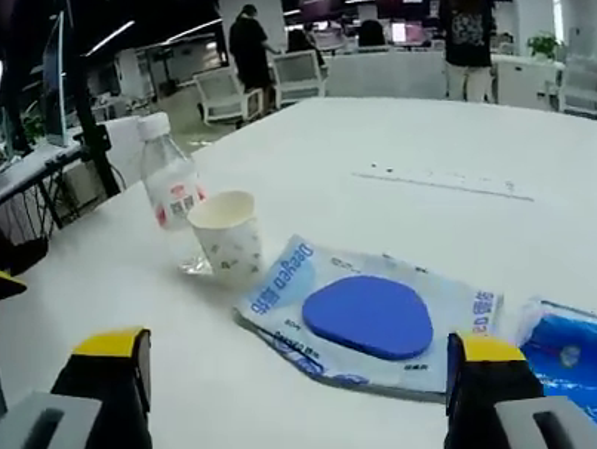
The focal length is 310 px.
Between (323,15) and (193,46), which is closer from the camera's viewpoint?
(323,15)

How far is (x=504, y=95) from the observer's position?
224.8cm

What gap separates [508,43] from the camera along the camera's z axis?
3361 millimetres

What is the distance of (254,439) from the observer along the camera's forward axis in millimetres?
173

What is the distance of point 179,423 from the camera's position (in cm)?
18.5

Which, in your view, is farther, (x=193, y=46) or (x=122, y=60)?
(x=193, y=46)

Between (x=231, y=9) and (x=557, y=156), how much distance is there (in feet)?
18.957

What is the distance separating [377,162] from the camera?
0.517 meters

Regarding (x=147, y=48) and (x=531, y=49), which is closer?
(x=531, y=49)

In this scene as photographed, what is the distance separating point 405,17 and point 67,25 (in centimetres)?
323.5

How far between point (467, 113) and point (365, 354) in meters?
0.750

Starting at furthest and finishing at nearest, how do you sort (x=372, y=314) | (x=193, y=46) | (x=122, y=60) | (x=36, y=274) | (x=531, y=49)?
(x=193, y=46), (x=122, y=60), (x=531, y=49), (x=36, y=274), (x=372, y=314)

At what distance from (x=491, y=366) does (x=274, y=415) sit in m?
0.160

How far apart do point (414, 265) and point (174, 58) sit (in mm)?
5793

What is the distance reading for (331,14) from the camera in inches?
113.23

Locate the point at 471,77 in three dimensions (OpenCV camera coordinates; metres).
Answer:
(1.503, -1.231, 2.163)

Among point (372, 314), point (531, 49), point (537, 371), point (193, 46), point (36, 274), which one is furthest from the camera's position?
point (193, 46)

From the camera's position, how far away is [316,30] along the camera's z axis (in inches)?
121.11

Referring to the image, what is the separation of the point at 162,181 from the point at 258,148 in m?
0.428

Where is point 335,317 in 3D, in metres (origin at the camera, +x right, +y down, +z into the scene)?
(0.030, 0.076, 0.244)

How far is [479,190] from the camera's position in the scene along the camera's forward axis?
0.387 metres

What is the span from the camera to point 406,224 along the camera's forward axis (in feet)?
1.159

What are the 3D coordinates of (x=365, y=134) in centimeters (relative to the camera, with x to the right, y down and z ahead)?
(14.8, -19.8, 65.7)
